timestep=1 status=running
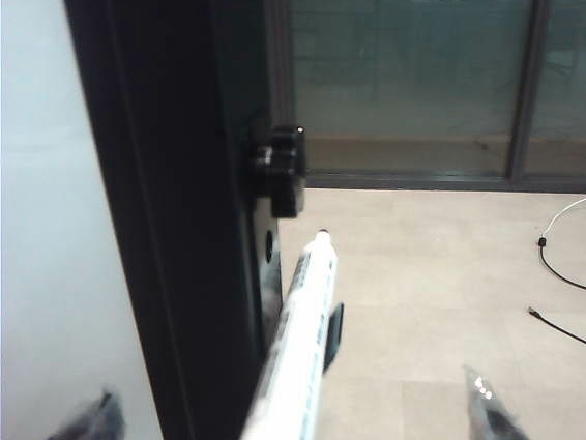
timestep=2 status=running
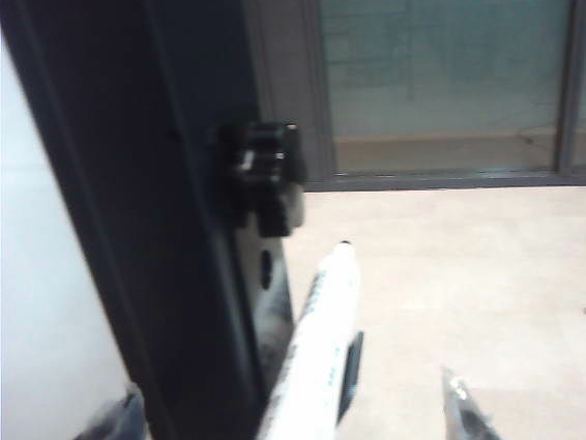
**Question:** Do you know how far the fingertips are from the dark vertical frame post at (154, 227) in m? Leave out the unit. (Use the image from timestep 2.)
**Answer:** 0.044

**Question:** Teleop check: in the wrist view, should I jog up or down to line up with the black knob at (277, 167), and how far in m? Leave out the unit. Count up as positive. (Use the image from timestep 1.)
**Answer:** 0.035

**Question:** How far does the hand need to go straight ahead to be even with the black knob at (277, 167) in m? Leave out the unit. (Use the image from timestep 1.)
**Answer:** 0.035

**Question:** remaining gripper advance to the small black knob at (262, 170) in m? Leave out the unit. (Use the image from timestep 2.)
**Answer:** 0.014

